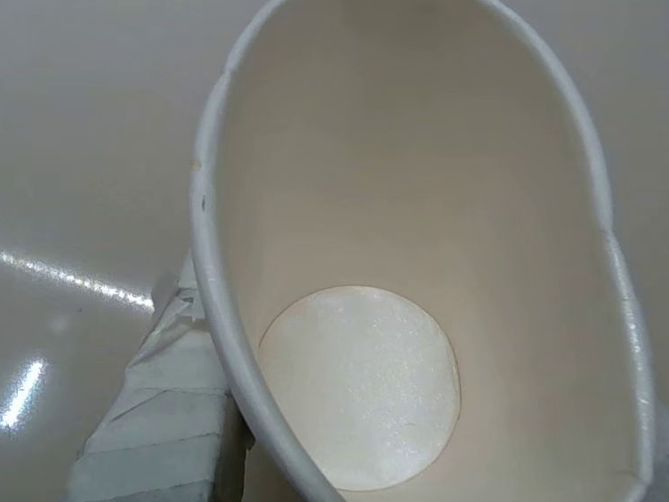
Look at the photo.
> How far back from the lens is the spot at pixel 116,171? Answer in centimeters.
19
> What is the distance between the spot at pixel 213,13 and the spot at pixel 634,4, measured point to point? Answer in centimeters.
16
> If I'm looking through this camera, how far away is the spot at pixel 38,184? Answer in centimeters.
19
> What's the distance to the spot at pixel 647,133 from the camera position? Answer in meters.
0.20
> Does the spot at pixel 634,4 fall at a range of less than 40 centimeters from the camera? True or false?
true
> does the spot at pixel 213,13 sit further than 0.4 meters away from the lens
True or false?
false
